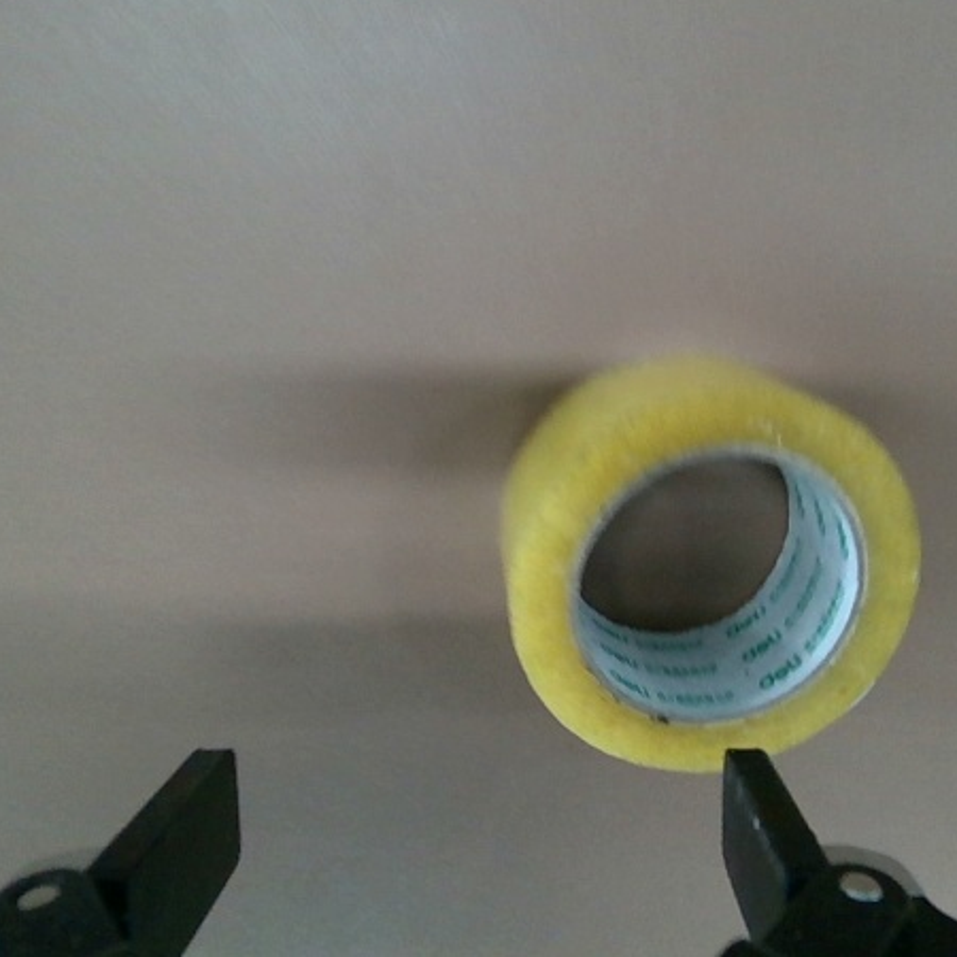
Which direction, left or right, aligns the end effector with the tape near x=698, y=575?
right
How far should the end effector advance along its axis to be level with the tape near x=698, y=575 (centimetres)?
~10 centimetres
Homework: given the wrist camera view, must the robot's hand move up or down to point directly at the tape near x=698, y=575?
up
